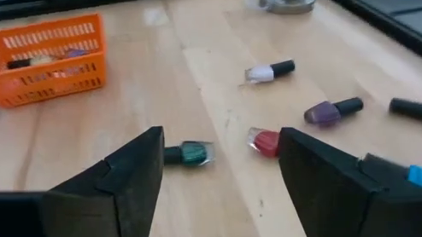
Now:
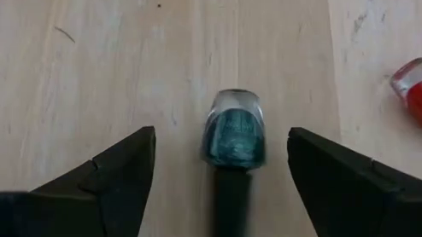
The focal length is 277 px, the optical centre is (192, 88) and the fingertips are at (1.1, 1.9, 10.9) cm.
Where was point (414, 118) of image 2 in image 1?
[263, 154]
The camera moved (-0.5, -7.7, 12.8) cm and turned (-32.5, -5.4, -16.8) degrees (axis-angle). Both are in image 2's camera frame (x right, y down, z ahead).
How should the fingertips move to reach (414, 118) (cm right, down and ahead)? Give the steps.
In image 1: (263, 154)
Lens distortion: small
With the camera's turn undone = (263, 154) rotated by (32.5, 5.4, 16.8) degrees = (293, 17)
Shift in x = 293 - 414 = -121 px
Pixels from centre = 293 - 192 = 101 px
Depth = (focal length · move right - pixels from centre · move ahead) / shift = (277 · (-0.5) - 101 · 12.8) / (-121) = (-138.5 - 1292.8) / (-121) = -1431.3 / (-121) = 11.8 cm
Right of the camera = (x - centre x) · depth / focal length = (414 - 192) · 11.8 / 277 = 9.5 cm
Down from the camera = (y - centre y) · depth / focal length = (118 - 88) · 11.8 / 277 = 1.3 cm
From the fingertips = (right, down, depth) - fingertips = (9.5, 1.3, 11.8) - (1.1, 1.9, 10.9) = (8.4, -0.6, 0.9) cm
Between the fingers? no
